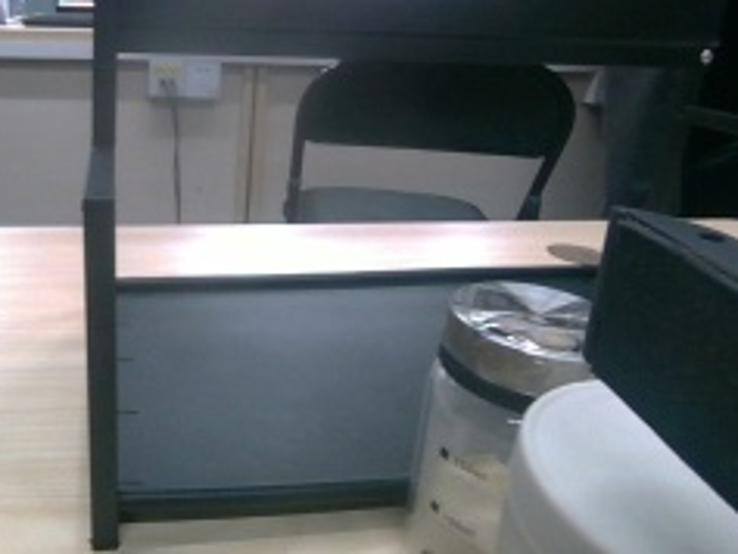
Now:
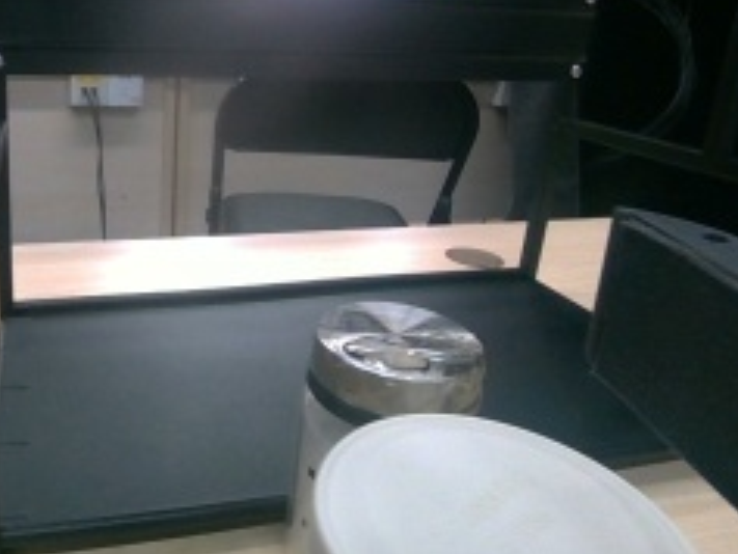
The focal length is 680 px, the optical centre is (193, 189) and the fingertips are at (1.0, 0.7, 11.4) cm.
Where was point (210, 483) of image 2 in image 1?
[321, 462]
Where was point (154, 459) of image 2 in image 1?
[263, 435]
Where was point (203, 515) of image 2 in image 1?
[319, 492]
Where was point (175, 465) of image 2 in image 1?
[285, 442]
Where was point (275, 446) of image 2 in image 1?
[384, 430]
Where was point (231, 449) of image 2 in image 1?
[340, 430]
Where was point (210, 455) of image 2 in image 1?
[318, 435]
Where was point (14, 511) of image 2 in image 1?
[131, 477]
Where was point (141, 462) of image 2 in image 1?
[250, 437]
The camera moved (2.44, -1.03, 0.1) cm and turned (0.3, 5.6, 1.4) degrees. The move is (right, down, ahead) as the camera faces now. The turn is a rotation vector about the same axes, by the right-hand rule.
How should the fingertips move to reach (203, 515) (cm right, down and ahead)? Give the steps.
In image 1: (319, 492)
Lens distortion: small
With the camera's turn undone = (319, 492) rotated by (-0.3, -5.6, -1.4) degrees = (259, 490)
Shift in x = 259 - 203 = 56 px
Pixels from centre = 259 - 193 = 66 px
Depth = (focal length · move right - pixels from centre · move ahead) / shift = (680 · 2.44 - 66 · 0.1) / 56 = (1659.2 - 6.6) / 56 = 1652.6 / 56 = 29.5 cm
Right of the camera = (x - centre x) · depth / focal length = (203 - 193) · 29.5 / 680 = 0.4 cm
Down from the camera = (y - centre y) · depth / focal length = (515 - 189) · 29.5 / 680 = 14.1 cm
Offset = (right, down, depth) - fingertips = (0.4, 14.1, 29.5) - (1.0, 0.7, 11.4) = (-0.6, 13.4, 18.1) cm
Is that point where the fingertips would close? no
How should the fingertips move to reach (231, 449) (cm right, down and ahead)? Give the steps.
In image 1: (340, 430)
Lens distortion: small
With the camera's turn undone = (340, 430) rotated by (-0.3, -5.6, -1.4) degrees = (278, 427)
Shift in x = 278 - 231 = 47 px
Pixels from centre = 278 - 193 = 85 px
Depth = (focal length · move right - pixels from centre · move ahead) / shift = (680 · 2.44 - 85 · 0.1) / 47 = (1659.2 - 8.5) / 47 = 1650.7 / 47 = 35.1 cm
Right of the camera = (x - centre x) · depth / focal length = (231 - 193) · 35.1 / 680 = 2.0 cm
Down from the camera = (y - centre y) · depth / focal length = (449 - 189) · 35.1 / 680 = 13.4 cm
Offset = (right, down, depth) - fingertips = (2.0, 13.4, 35.1) - (1.0, 0.7, 11.4) = (1.0, 12.7, 23.7) cm
Is that point where the fingertips would close? no
